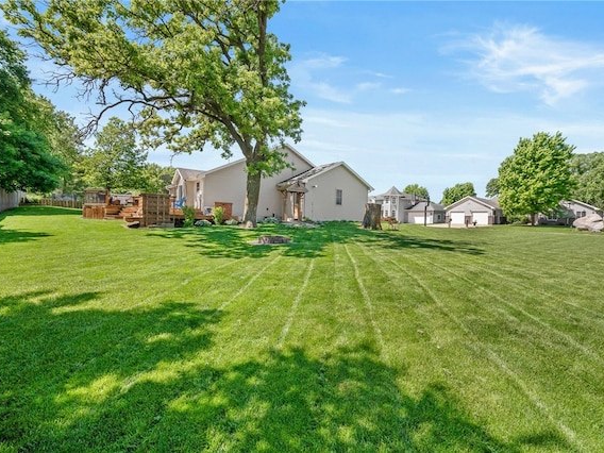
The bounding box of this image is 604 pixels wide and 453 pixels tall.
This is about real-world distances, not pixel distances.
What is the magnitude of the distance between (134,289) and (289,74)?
52.3 feet

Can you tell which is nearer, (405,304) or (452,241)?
(405,304)

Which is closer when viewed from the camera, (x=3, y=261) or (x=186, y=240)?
(x=3, y=261)

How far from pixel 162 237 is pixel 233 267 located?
5.67 m

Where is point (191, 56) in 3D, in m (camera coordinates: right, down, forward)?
(-4.24, -6.55, 11.73)

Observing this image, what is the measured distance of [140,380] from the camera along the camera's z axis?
8.70 ft

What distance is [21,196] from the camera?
109 feet

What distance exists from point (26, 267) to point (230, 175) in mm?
18264

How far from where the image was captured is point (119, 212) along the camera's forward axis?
19437 millimetres

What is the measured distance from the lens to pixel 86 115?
13.0 metres

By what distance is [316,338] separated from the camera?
11.4 ft

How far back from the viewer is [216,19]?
46.4 ft

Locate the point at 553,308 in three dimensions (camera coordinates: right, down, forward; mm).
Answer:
(3926, 1285, 4631)

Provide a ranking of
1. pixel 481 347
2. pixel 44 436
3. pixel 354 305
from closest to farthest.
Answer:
pixel 44 436, pixel 481 347, pixel 354 305

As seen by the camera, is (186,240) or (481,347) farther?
(186,240)

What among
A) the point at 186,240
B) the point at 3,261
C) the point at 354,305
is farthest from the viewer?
the point at 186,240

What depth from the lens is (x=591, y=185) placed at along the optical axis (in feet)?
128

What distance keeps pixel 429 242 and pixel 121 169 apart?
3236 cm

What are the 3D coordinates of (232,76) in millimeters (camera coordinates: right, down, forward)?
(-3055, -6628, 13340)

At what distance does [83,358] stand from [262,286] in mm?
2840

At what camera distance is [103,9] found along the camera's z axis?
12.3 metres

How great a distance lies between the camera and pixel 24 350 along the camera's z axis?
302cm

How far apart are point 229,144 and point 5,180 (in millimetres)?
14337
